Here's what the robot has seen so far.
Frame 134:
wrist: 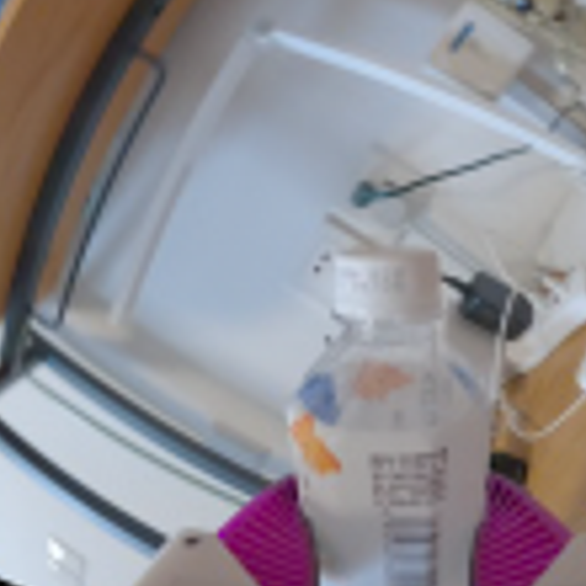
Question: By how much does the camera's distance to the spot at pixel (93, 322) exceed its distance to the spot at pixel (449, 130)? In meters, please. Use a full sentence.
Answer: How much farther the spot at pixel (93, 322) is than the spot at pixel (449, 130) from the camera: 0.127 metres.

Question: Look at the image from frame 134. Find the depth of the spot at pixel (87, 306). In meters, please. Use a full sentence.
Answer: The spot at pixel (87, 306) sits 0.572 metres from the camera.

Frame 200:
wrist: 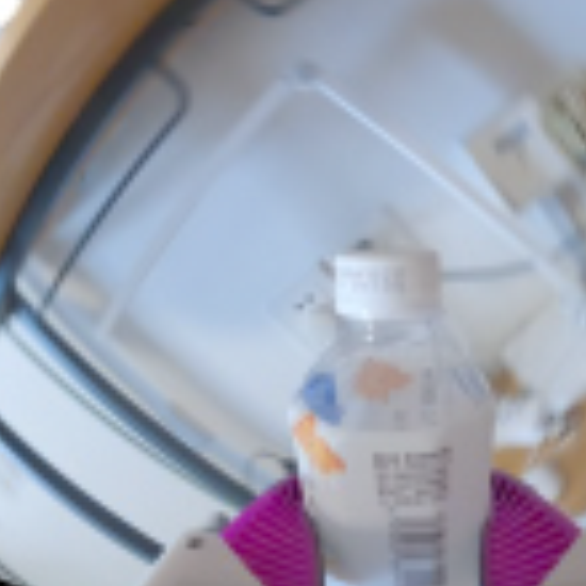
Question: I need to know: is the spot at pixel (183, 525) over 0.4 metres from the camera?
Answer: yep

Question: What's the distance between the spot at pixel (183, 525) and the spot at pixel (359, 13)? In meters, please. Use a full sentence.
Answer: The spot at pixel (183, 525) and the spot at pixel (359, 13) sit about 0.823 metres from each other.

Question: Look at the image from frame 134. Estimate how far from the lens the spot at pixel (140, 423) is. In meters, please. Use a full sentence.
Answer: The spot at pixel (140, 423) appears at a camera distance of 0.553 metres.

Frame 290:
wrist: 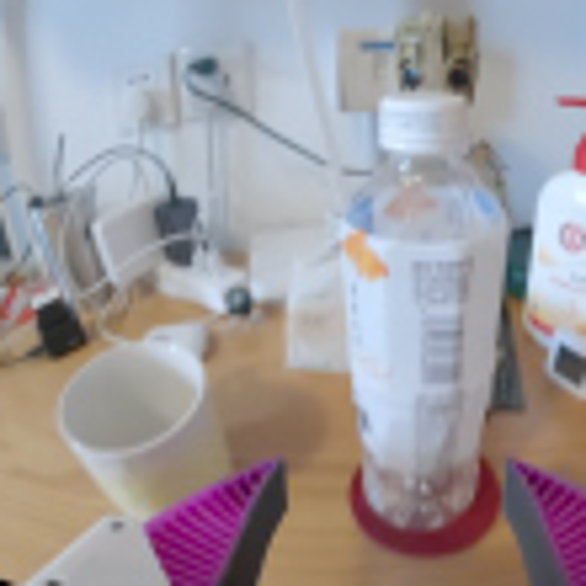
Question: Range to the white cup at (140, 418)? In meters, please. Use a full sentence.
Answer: The camera's distance to the white cup at (140, 418) comes out to 0.283 metres.

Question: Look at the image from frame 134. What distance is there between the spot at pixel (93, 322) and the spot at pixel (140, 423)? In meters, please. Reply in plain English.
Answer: Straight-line distance, the spot at pixel (93, 322) to the spot at pixel (140, 423): 0.144 metres.

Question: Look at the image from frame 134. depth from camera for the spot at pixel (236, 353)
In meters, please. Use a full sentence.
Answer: The camera sees the spot at pixel (236, 353) at a depth of 0.554 metres.

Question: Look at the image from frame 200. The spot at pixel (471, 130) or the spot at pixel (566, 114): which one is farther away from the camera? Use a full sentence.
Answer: Of the spot at pixel (471, 130) and the spot at pixel (566, 114), the more remote from the camera is the spot at pixel (471, 130).

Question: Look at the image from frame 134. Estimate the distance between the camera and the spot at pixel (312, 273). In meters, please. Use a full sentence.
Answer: The z-distance from the camera to the spot at pixel (312, 273) is 0.511 metres.

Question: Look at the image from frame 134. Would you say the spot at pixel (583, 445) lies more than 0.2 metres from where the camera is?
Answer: yep

